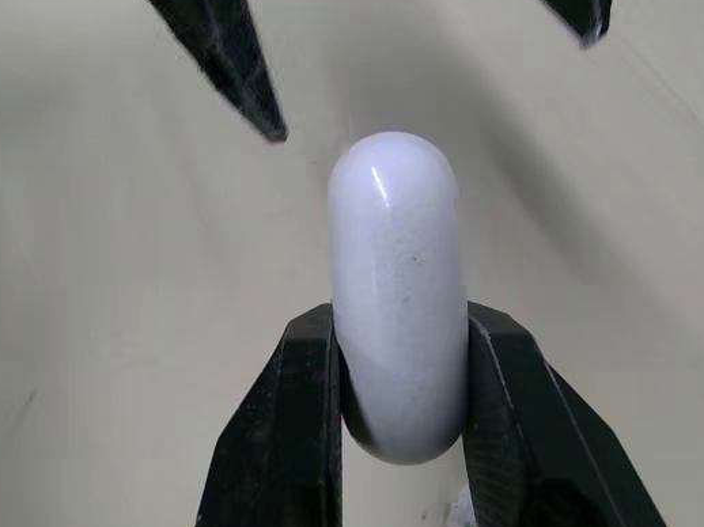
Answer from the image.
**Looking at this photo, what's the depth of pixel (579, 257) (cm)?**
Approx. 20.0 cm

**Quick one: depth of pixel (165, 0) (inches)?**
Approx. 3.8 in

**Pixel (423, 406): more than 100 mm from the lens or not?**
No

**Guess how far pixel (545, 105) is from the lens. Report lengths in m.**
Approx. 0.230 m

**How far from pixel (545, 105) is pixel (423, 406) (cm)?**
Approx. 19.4 cm

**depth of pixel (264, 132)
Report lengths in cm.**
Approx. 9.8 cm

